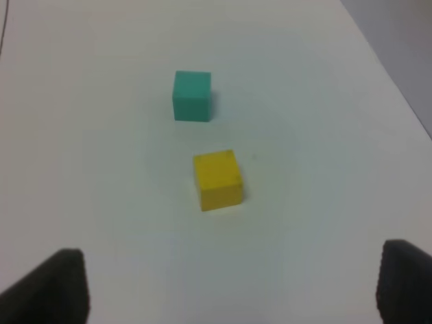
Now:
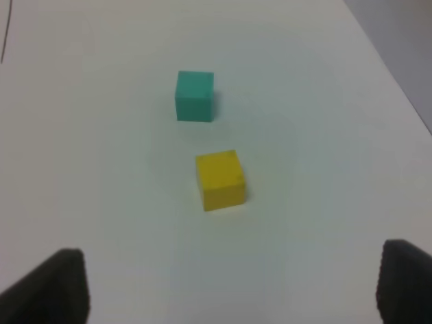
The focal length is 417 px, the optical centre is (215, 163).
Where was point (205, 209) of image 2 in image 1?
[202, 209]
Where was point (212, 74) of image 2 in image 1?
[209, 74]
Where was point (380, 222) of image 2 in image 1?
[377, 221]
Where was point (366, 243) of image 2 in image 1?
[364, 242]
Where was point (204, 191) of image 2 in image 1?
[202, 190]
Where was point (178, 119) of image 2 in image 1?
[175, 119]
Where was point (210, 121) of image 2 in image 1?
[208, 120]
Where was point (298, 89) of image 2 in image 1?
[296, 89]
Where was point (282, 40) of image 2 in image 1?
[279, 40]
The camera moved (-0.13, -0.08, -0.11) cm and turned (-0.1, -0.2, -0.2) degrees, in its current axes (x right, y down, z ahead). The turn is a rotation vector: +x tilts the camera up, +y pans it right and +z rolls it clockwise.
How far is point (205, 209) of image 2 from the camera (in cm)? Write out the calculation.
Match in image 1: (202, 209)
Lens distortion: small
Corrected for the turn = (202, 209) rotated by (0.1, 0.2, 0.2) degrees = (203, 208)
Disparity in x = 203 - 205 = -2 px, too small to triangulate
Depth by eye ≈ 41.4 cm
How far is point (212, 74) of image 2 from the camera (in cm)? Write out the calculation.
Match in image 1: (209, 74)
Lens distortion: small
Corrected for the turn = (209, 74) rotated by (0.1, 0.2, 0.2) degrees = (211, 73)
Disparity in x = 211 - 212 = -1 px, too small to triangulate
Depth by eye ≈ 49.3 cm
